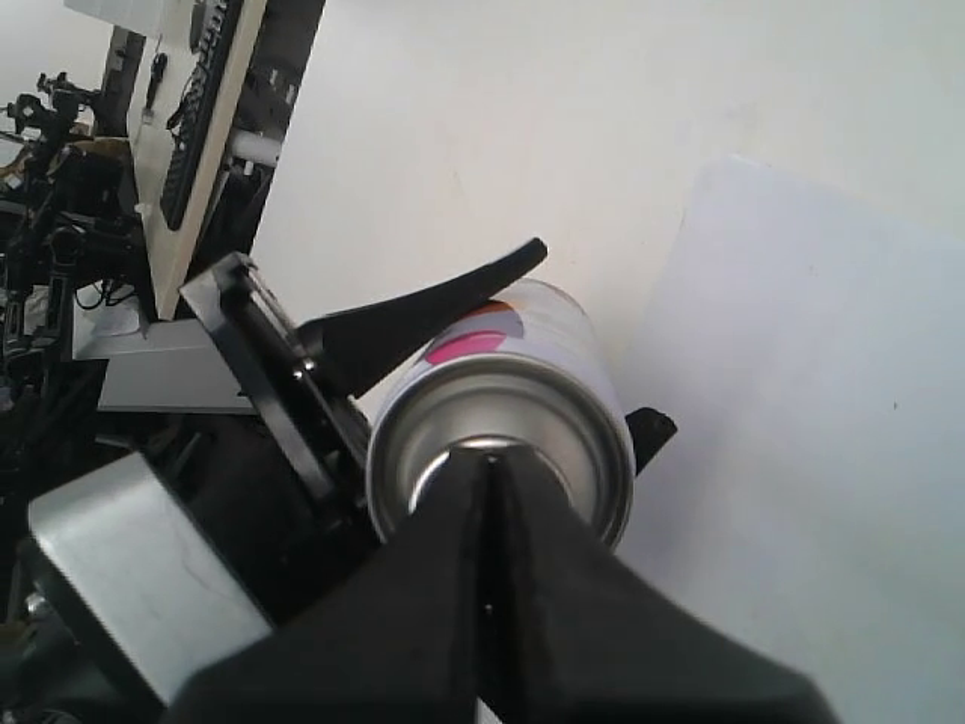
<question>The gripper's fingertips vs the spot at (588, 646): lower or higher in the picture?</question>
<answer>higher</answer>
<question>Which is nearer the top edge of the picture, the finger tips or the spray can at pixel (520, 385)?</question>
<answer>the spray can at pixel (520, 385)</answer>
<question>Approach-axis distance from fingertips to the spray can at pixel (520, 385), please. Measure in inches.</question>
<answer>1.0 inches</answer>
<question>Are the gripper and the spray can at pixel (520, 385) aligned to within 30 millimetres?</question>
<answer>yes</answer>
